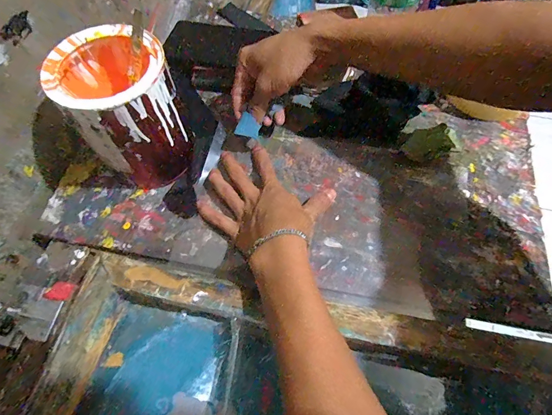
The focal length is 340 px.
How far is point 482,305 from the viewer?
337 mm

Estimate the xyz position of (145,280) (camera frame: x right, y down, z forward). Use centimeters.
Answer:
(-12.1, 6.8, 31.7)

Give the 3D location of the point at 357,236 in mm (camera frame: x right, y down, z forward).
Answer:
(89, 31, 370)

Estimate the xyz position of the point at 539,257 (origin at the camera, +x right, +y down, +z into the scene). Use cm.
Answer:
(27.3, 5.2, 35.2)

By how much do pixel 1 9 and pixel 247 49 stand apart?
23.2cm

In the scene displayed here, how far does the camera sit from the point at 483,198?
1.264 feet

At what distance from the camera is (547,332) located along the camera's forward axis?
1.066ft

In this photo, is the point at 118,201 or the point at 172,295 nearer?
the point at 172,295

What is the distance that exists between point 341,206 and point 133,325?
25.0 cm

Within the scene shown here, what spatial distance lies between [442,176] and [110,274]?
0.372 metres

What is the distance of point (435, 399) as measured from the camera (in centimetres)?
33.6

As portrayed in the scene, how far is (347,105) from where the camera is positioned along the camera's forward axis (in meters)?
0.437

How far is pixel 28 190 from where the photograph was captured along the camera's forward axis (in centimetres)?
38.0

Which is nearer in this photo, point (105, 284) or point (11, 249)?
point (105, 284)

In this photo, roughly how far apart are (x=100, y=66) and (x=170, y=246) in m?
0.207

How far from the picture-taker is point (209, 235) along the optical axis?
1.230 ft

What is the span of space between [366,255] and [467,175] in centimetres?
16.0

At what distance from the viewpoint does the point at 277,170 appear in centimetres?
40.9

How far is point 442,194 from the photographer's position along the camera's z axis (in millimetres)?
390

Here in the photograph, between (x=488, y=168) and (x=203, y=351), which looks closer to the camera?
(x=203, y=351)

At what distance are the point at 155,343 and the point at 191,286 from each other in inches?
2.73

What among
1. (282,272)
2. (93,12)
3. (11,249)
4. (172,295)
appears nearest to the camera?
(282,272)

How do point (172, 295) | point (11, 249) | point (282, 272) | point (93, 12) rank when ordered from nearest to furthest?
point (282, 272) → point (172, 295) → point (11, 249) → point (93, 12)
